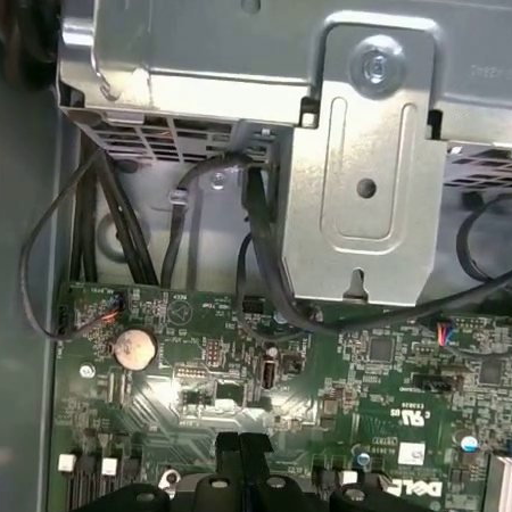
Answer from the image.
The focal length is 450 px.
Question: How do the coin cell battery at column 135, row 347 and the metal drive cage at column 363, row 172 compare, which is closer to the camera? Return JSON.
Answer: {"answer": "metal drive cage"}

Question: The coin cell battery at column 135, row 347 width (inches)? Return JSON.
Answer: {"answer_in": 0.9}

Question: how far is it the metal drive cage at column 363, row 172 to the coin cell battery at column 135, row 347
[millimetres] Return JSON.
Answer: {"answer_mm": 135}

